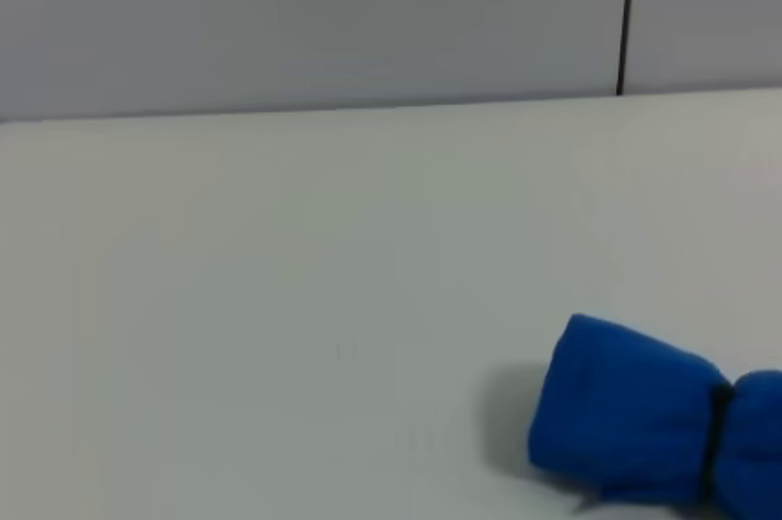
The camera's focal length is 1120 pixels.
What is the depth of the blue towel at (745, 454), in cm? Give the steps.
Real span ≈ 5.8 cm
Endpoints: (728, 513), (772, 371)
Span in pixels = sqrt((772 - 728)^2 + (513 - 371)^2) = 149 px
Distance = focal length * real span / span in pixels = 1120 * 5.8 / 149 = 43.6 cm
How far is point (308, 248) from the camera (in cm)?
60.1
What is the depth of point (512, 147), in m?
0.66
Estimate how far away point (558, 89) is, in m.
0.69
